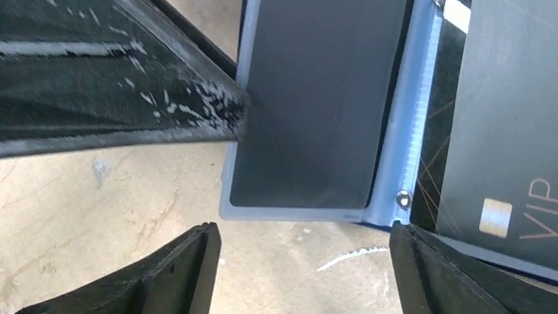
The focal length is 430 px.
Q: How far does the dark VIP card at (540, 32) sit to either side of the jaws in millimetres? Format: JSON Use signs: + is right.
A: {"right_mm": 69}
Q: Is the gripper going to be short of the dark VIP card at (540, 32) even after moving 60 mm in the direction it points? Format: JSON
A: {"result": false}
